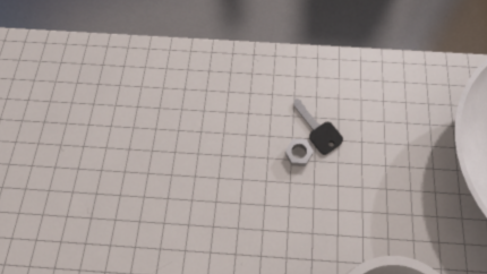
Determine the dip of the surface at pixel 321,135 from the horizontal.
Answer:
About 0°.
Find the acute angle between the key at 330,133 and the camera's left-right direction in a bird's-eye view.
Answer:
About 56°.
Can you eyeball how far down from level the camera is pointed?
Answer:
About 71°.
